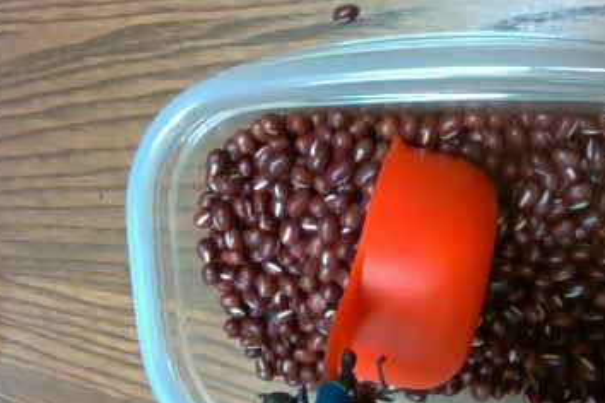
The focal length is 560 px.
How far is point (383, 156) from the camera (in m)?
0.144
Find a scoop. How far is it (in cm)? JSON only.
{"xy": [409, 309], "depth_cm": 12.1}
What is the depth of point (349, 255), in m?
0.148
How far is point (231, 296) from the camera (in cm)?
17.2
